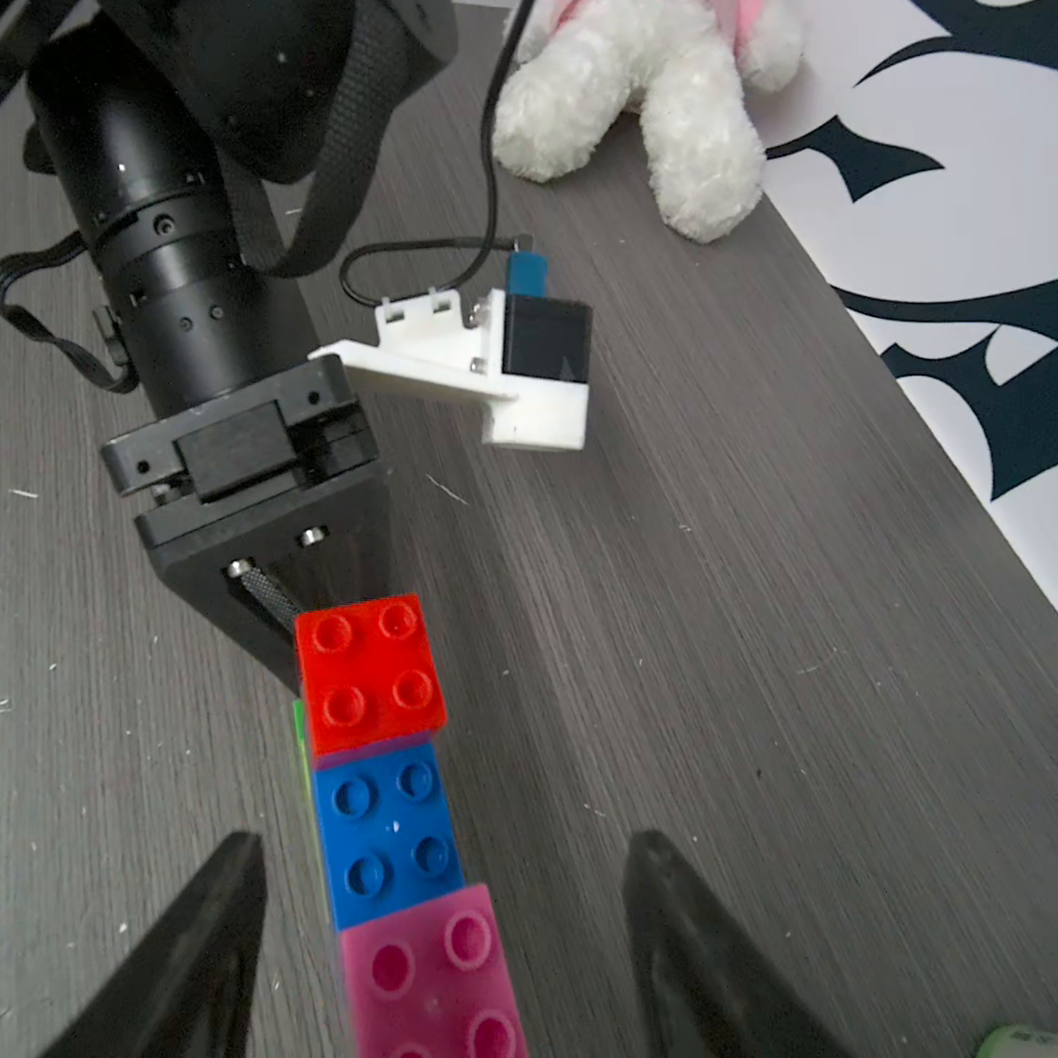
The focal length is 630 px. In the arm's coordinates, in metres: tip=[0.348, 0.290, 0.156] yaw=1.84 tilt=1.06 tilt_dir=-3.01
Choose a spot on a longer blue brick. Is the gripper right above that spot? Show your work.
Longer blue brick: pixel (387, 836)
Where the gripper would land: (407, 888)
Gap right in the image ≈ -0.006 m
Gap up in the image ≈ 0.010 m
Image right, in the arm's axes = (cos(yaw), sin(yaw)) = (cos(1.84), sin(1.84)) = (-0.266, 0.964)
Image up, in the arm's axes = (-sin(yaw), cos(yaw)) = (-0.964, -0.266)
Move = gap right · image right + gap up · image up = -0.006 · (-0.266, 0.964) + 0.010 · (-0.964, -0.266) = (-0.008, -0.008) m
Goal = tip + move = (0.348, 0.290) + (-0.008, -0.008) = (0.340, 0.282) m
Distance to move = √((-0.008)² + (-0.008)²) = 0.011 m
Lined up (within 0.02 m)? 0.011 < 0.02, so yes
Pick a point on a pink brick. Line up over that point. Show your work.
Pink brick: pixel (430, 972)
Where the gripper would land: (407, 888)
Gap right in the image ≈ 0.003 m
Gap up in the image ≈ -0.014 m
Image right, in the arm's axes = (cos(yaw), sin(yaw)) = (cos(1.84), sin(1.84)) = (-0.266, 0.964)
Image up, in the arm's axes = (-sin(yaw), cos(yaw)) = (-0.964, -0.266)
Move = gap right · image right + gap up · image up = 0.003 · (-0.266, 0.964) + (-0.014) · (-0.964, -0.266) = (0.013, 0.007) m
Goal = tip + move = (0.348, 0.290) + (0.013, 0.007) = (0.361, 0.297) m
Distance to move = √(0.013² + 0.007²) = 0.015 m
Lined up before moving (within 0.02 m)? 0.015 < 0.02, so yes
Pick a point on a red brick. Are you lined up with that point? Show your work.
Red brick: pixel (370, 672)
Where the gripper would land: (407, 888)
Gap right in the image ≈ -0.015 m
Gap up in the image ≈ 0.040 m
Image right, in the arm's axes = (cos(yaw), sin(yaw)) = (cos(1.84), sin(1.84)) = (-0.266, 0.964)
Image up, in the arm's axes = (-sin(yaw), cos(yaw)) = (-0.964, -0.266)
Move = gap right · image right + gap up · image up = -0.015 · (-0.266, 0.964) + 0.040 · (-0.964, -0.266) = (-0.035, -0.025) m
Goal = tip + move = (0.348, 0.290) + (-0.035, -0.025) = (0.313, 0.265) m
Distance to move = √((-0.035)² + (-0.025)²) = 0.043 m
Lined up (within 0.02 m)? 0.043 ≥ 0.02, so no
